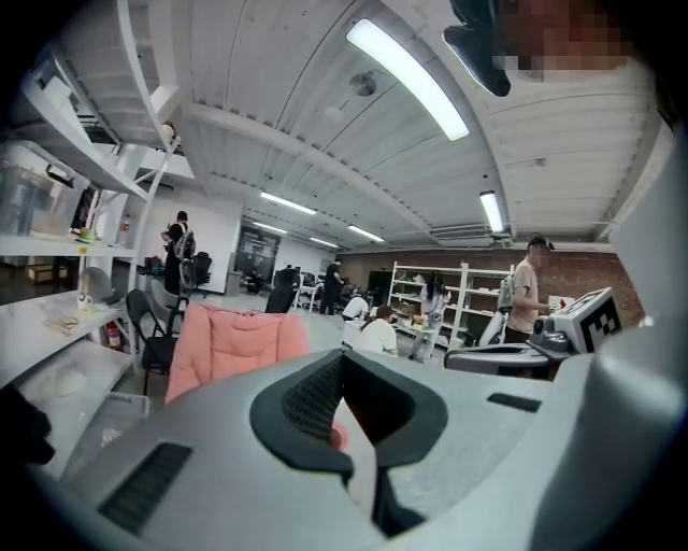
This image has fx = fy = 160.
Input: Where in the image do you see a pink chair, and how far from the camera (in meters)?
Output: (232,345), 0.7 meters
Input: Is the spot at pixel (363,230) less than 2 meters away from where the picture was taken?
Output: no
